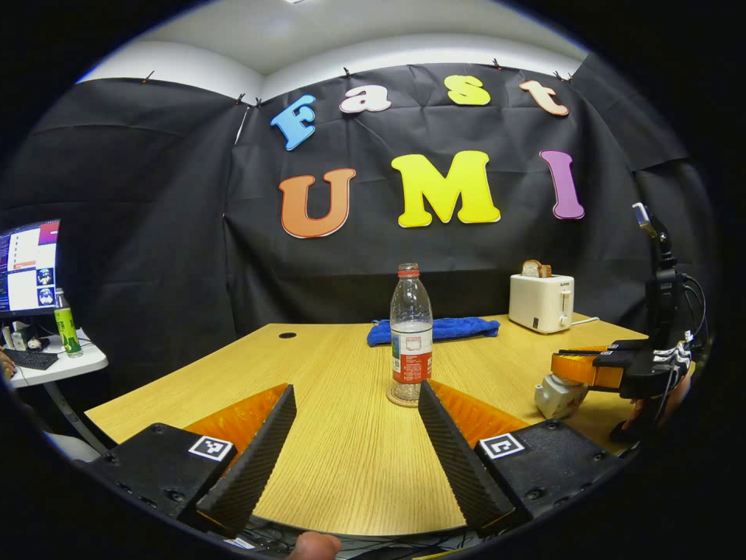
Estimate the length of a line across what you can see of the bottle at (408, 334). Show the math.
Actual span: about 5.2 cm
Edge pixels: (391, 334), (432, 335)
Apparent span = sqrt((432 - 391)^2 + (335 - 334)^2) = 41 px
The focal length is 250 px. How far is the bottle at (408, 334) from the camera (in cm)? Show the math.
Distance = focal length * actual span / apparent span = 250 * 5.2 / 41 = 31.7 cm
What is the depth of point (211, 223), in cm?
81.0
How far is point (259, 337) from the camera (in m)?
0.649
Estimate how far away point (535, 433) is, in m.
0.063
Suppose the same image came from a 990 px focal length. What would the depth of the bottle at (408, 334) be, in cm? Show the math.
Distance = focal length * actual span / apparent span = 990 * 5.2 / 41 = 125.6 cm
